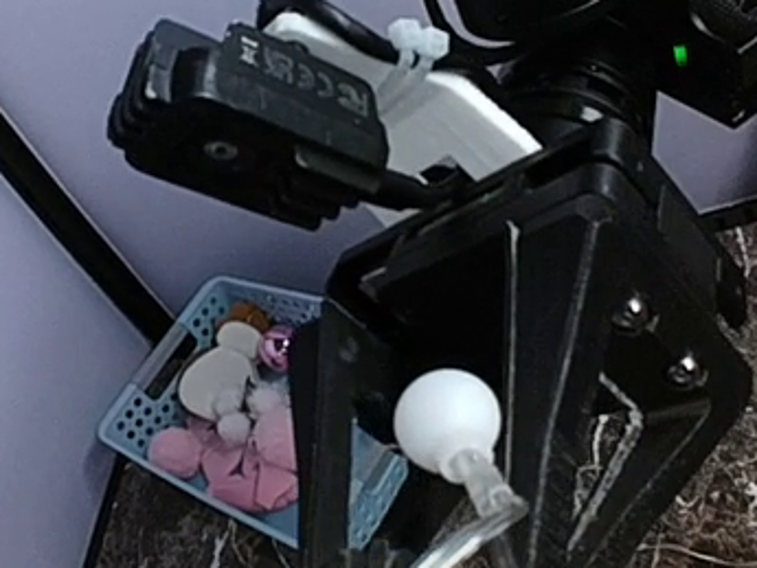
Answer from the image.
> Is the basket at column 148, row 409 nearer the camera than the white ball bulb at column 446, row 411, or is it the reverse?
The white ball bulb.
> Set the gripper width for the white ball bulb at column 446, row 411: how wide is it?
About 1.5 centimeters.
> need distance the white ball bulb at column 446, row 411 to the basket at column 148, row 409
About 66.5 centimeters.
